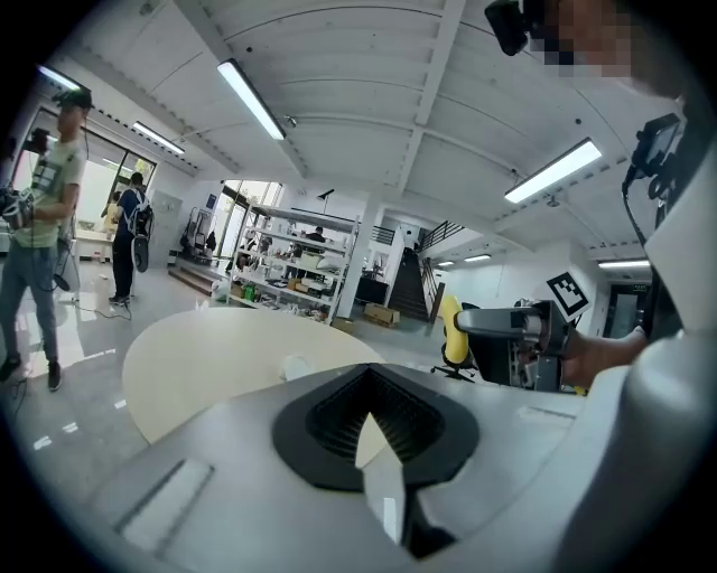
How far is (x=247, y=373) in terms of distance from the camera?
1.383 ft

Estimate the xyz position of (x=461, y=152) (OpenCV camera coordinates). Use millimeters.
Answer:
(1207, -1630, 1593)

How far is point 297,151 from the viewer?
7.828 feet

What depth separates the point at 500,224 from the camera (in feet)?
8.627

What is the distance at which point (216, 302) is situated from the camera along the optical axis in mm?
2474

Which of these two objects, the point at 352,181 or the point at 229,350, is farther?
the point at 352,181

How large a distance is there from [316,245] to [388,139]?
73.83 inches

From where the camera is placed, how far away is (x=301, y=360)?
473 mm

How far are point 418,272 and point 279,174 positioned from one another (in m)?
4.477

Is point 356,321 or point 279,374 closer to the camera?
point 279,374

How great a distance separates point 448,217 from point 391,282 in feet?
7.694

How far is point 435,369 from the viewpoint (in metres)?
2.287

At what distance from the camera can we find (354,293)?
10.052 feet

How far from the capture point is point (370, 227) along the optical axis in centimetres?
301.0

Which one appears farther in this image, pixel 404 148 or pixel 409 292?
pixel 409 292

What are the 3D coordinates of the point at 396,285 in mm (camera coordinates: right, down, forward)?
(984, 27, 4925)

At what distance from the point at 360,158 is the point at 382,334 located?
310.9 centimetres
